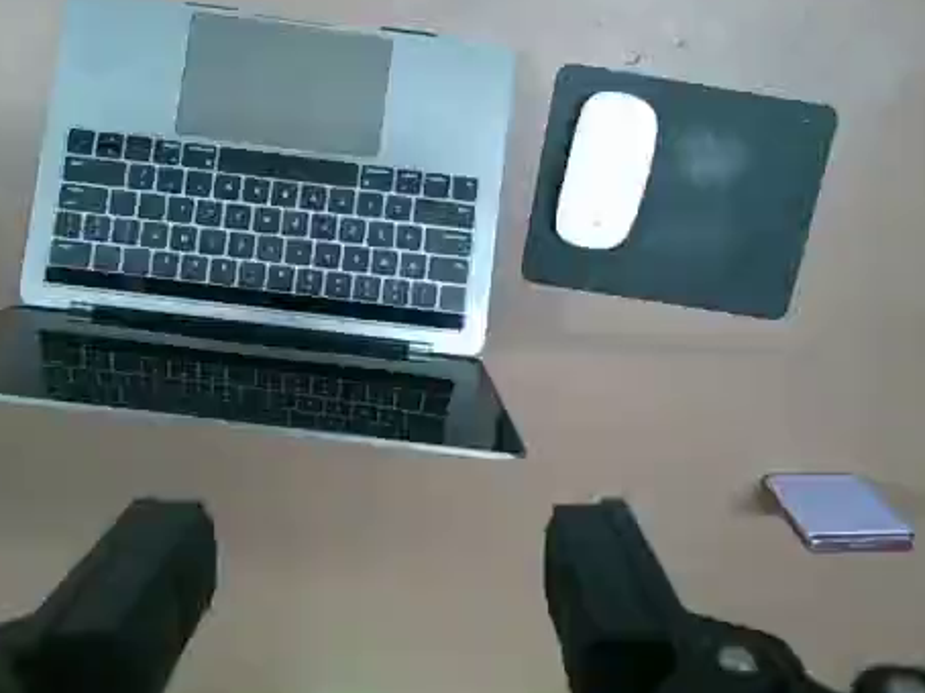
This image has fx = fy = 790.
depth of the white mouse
55.3 cm.
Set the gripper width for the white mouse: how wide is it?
5.8 cm.
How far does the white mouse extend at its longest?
11.0 cm.
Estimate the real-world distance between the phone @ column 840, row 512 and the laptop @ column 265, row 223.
46.7 cm.
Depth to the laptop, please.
51.6 cm.
